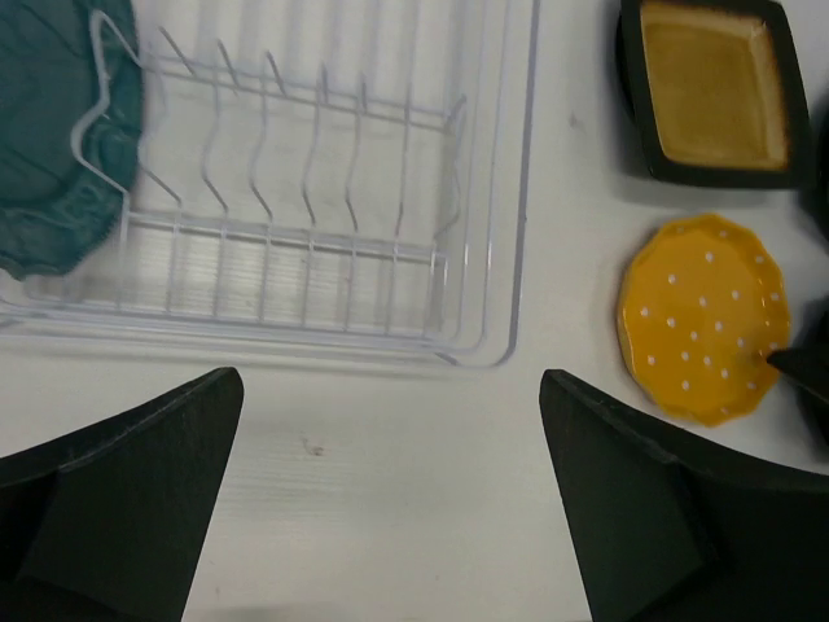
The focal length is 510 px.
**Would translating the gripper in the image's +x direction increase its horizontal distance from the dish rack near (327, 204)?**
yes

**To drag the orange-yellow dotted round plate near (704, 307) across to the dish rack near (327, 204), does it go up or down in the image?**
up

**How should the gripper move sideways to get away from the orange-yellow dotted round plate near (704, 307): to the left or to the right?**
left

